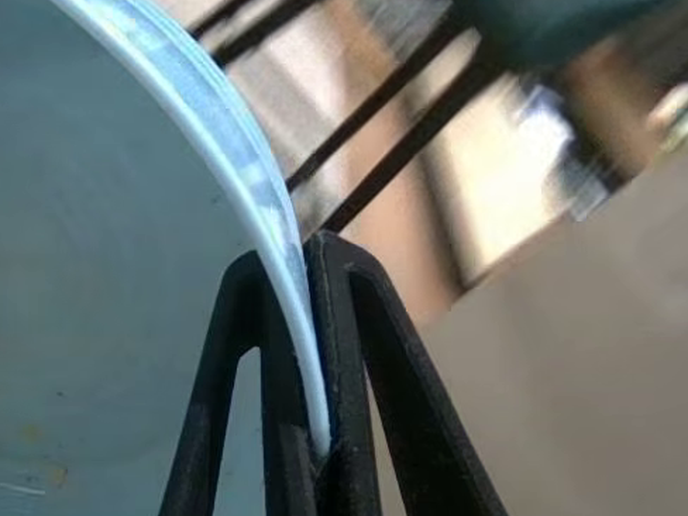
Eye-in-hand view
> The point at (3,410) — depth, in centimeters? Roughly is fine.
17 centimeters
